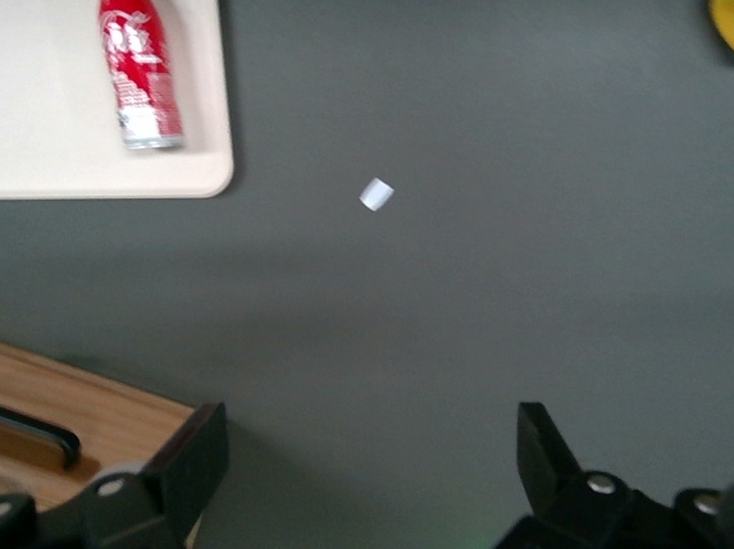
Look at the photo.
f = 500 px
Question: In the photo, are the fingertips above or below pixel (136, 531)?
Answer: above

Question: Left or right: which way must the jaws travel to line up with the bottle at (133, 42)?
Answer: left

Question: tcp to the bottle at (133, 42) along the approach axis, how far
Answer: 29.8 cm

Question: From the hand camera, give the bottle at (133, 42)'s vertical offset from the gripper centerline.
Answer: 19.2 cm up

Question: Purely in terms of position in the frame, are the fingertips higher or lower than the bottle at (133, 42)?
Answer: lower

